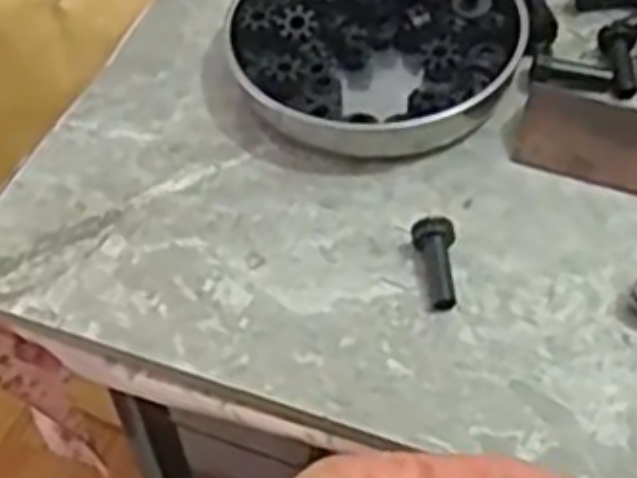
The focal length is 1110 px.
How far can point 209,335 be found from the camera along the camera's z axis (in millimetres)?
453

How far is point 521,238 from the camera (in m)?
0.473

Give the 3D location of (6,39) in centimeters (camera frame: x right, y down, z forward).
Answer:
(-26.2, -16.8, 94.4)

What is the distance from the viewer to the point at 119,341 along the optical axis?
45.5 centimetres

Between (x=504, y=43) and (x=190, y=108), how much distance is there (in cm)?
15.2

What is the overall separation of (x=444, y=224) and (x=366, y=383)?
77 mm

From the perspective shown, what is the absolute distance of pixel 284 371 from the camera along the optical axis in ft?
1.443

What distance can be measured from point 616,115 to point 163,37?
0.757 ft

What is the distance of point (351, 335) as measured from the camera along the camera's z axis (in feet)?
1.469

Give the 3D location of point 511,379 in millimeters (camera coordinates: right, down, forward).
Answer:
(75, 55, 430)

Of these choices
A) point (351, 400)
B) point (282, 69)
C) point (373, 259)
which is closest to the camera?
point (351, 400)

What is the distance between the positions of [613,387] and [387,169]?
0.476 feet

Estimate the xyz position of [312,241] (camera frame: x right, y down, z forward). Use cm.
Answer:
(-0.2, 0.1, 47.9)

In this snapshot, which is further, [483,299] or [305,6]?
[305,6]

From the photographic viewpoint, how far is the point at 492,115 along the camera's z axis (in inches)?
20.44

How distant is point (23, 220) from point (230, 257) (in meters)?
0.097

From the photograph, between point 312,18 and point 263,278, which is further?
point 312,18

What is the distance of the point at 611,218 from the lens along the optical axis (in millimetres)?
476

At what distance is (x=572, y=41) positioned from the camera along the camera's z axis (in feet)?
1.799

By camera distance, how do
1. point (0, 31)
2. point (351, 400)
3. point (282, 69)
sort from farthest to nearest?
point (0, 31)
point (282, 69)
point (351, 400)

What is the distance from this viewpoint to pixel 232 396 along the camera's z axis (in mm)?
445

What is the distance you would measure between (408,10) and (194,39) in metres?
0.110
